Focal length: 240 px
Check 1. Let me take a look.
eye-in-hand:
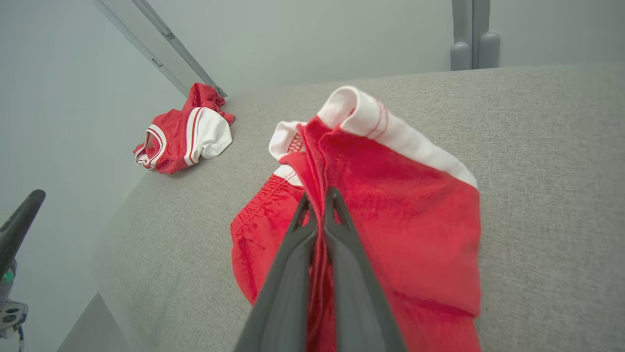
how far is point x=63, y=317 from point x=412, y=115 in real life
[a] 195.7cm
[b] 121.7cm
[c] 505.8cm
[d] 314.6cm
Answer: [b] 121.7cm
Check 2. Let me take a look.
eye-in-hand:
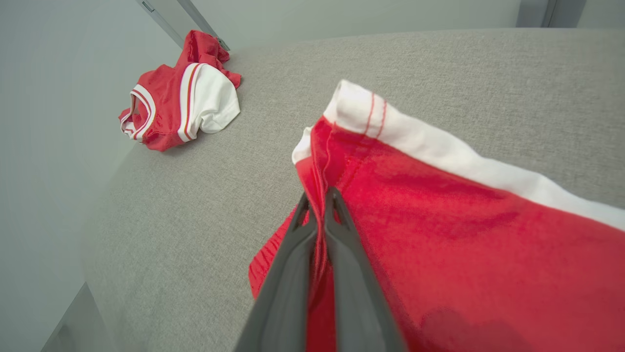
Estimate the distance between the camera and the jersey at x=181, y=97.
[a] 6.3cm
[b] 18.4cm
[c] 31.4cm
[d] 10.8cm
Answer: [c] 31.4cm
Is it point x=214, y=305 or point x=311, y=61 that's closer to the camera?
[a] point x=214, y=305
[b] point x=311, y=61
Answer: [a] point x=214, y=305
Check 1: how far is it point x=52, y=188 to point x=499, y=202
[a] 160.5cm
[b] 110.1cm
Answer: [b] 110.1cm
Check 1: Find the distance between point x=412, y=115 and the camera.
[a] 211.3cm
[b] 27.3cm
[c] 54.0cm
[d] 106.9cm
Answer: [b] 27.3cm
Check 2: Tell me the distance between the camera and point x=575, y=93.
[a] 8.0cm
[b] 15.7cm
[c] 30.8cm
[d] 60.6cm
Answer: [b] 15.7cm
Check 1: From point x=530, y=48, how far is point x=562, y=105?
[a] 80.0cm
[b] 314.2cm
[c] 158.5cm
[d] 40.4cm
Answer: [d] 40.4cm
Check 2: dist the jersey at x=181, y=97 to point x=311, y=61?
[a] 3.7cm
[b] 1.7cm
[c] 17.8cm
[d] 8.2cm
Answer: [c] 17.8cm
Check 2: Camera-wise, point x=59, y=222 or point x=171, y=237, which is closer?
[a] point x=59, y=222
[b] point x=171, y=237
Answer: [b] point x=171, y=237
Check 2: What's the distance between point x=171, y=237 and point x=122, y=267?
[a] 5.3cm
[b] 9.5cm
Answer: [b] 9.5cm
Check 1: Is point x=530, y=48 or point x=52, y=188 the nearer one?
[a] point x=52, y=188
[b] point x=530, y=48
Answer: [b] point x=530, y=48
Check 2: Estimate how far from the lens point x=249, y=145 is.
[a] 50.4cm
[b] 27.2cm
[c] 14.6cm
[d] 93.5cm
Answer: [b] 27.2cm
